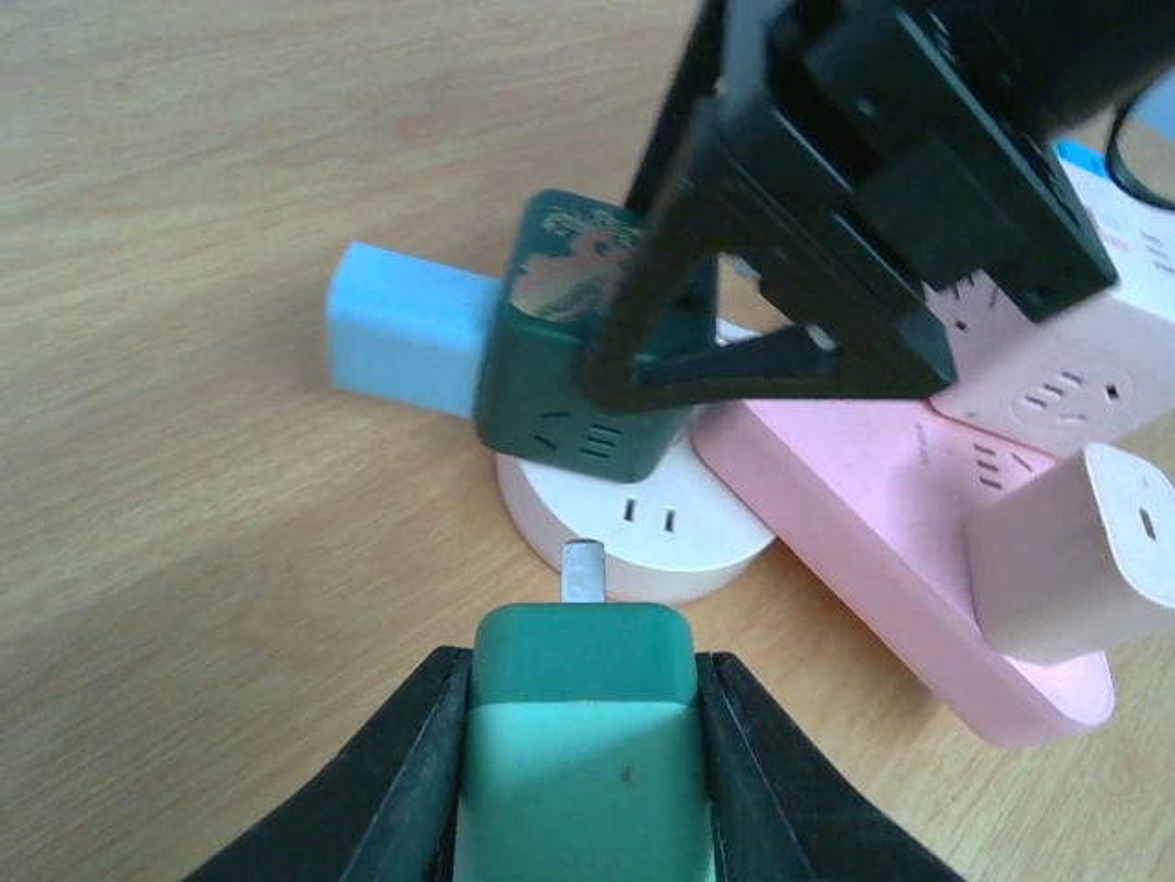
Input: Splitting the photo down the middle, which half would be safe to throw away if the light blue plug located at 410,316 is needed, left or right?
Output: Right
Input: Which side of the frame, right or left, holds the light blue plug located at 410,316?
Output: Left
